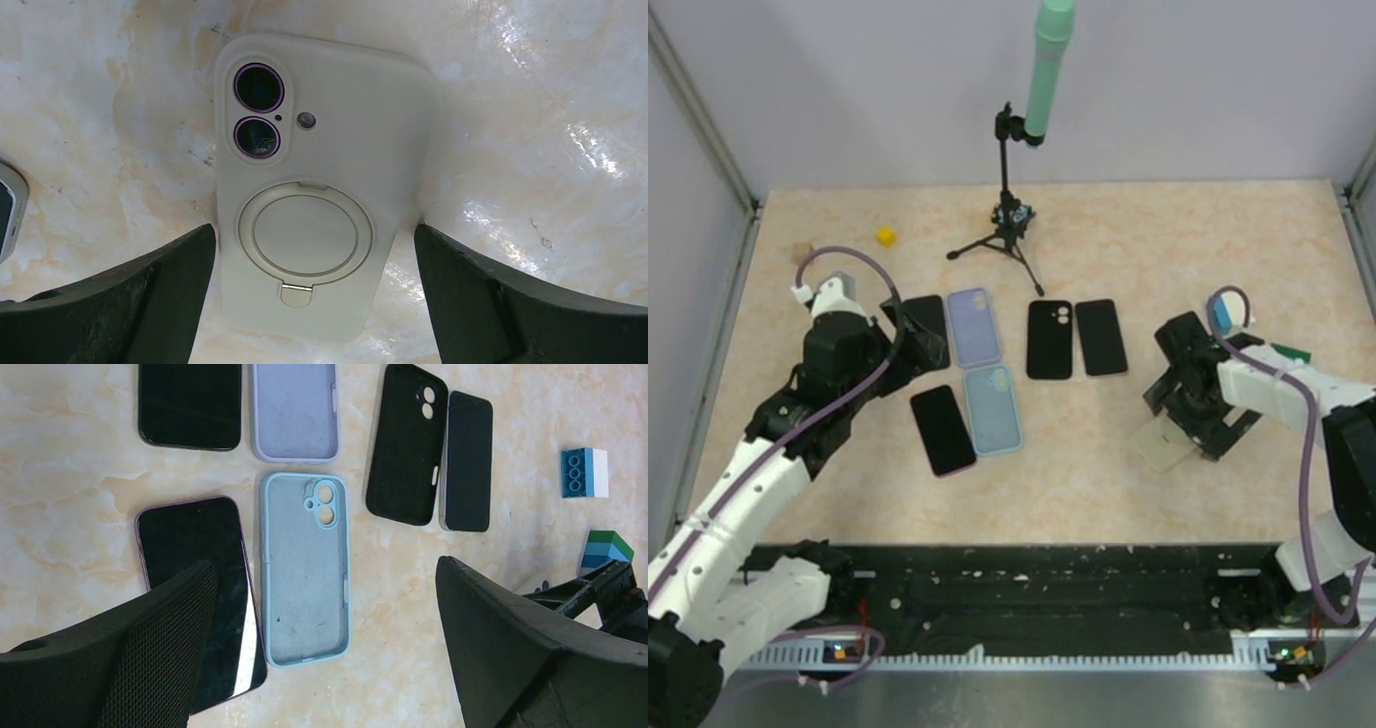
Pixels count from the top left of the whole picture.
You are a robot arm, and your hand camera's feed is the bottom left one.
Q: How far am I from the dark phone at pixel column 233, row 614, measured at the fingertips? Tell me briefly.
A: It's 7.0 in.
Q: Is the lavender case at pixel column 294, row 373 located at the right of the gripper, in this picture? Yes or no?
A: no
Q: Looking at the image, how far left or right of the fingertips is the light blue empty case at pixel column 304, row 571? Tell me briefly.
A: Estimate: 0.7 in left.
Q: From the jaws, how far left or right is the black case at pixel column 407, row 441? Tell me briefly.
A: Should be 3.0 in right.
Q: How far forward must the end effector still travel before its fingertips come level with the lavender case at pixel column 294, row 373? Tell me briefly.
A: 8.9 in along the approach axis.
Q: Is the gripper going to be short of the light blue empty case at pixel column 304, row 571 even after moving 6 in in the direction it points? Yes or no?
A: no
